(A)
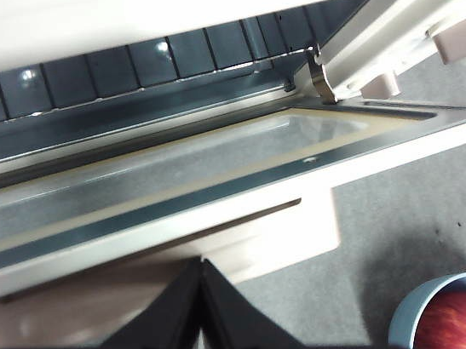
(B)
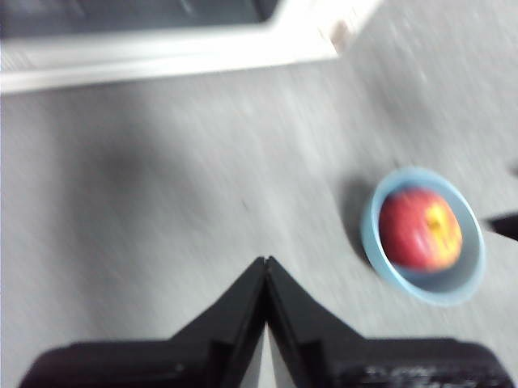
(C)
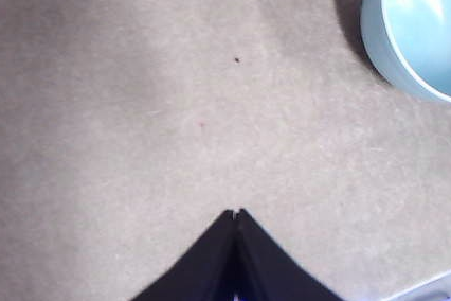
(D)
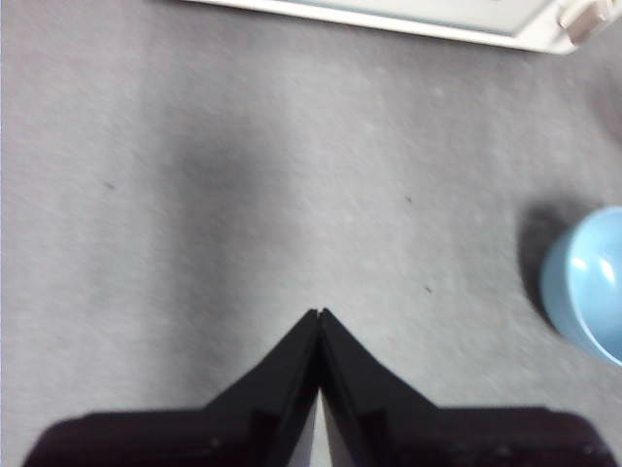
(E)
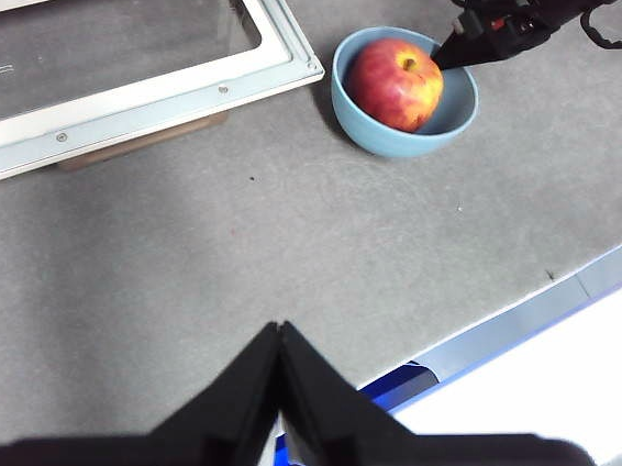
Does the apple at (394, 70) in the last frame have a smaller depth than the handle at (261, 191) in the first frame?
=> No
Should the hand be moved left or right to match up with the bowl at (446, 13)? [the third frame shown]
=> Right
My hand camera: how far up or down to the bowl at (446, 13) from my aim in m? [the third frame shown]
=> Up: 0.025m
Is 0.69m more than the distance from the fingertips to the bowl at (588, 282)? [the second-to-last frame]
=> Yes
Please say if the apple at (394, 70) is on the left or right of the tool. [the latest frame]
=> Right
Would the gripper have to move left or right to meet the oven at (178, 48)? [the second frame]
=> Left
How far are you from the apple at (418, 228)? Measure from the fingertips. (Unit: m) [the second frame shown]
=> Approximately 0.256m
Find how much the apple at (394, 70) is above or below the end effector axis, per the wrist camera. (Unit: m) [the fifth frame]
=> Up: 0.056m
